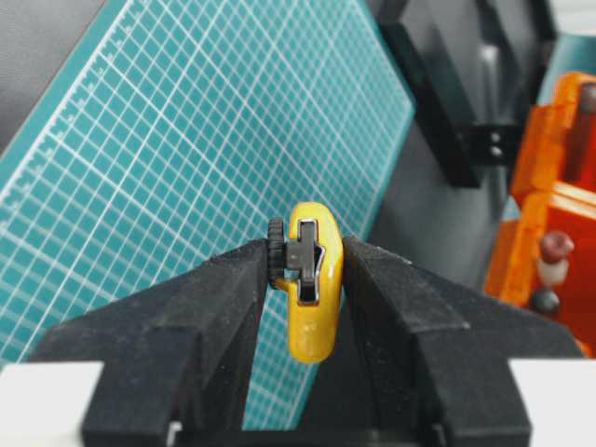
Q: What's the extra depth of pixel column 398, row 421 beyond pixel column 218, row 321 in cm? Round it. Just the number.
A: 2
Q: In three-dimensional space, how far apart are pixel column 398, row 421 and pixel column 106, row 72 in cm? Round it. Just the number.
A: 24
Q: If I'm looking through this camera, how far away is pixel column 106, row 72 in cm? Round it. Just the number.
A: 30
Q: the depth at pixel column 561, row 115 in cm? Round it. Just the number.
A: 47
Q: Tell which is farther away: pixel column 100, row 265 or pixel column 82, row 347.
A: pixel column 100, row 265
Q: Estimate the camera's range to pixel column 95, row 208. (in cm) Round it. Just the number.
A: 30
